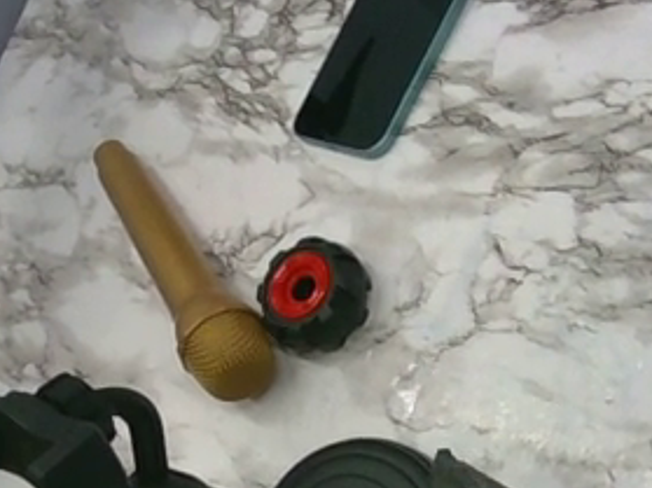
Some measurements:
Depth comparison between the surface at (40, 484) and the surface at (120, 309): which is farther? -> It's the surface at (120, 309).
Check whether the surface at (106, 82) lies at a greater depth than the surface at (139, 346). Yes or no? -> yes
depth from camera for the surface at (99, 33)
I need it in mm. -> 726 mm, roughly.
